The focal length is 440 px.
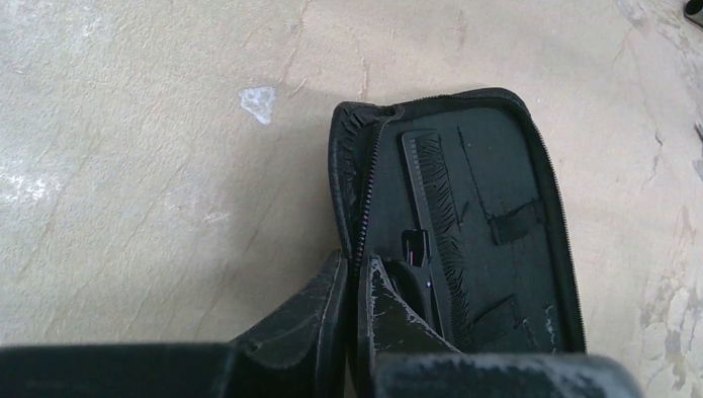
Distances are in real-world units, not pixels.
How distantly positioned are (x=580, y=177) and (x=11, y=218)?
1.032 feet

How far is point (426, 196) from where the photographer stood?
219 mm

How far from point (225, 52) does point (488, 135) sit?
0.15 m

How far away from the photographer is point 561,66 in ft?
0.98

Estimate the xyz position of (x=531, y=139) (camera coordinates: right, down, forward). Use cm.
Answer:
(11.0, -3.7, 25.8)

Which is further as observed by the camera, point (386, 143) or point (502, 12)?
point (502, 12)

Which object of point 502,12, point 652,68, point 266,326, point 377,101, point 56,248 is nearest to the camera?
point 266,326

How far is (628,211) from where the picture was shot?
32.4 cm

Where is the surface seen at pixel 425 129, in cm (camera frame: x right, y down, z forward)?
(3.9, -3.6, 22.4)

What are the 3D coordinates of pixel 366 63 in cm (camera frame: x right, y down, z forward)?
(0.8, -7.0, 22.4)

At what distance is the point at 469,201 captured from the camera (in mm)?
232

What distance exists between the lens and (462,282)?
0.741 feet

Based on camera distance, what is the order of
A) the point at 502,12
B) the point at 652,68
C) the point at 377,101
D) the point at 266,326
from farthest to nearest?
1. the point at 652,68
2. the point at 502,12
3. the point at 377,101
4. the point at 266,326

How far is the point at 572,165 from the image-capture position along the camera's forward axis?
0.30m

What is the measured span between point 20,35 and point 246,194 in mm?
96

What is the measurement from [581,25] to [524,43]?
7.0 cm

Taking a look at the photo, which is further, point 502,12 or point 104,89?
point 502,12

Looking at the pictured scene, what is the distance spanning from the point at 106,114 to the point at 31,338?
0.08 m

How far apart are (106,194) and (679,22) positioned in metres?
0.49

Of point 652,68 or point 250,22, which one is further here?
point 652,68

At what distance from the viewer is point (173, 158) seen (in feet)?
0.59

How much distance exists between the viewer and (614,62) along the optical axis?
332 millimetres

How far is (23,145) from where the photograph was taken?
0.515 ft
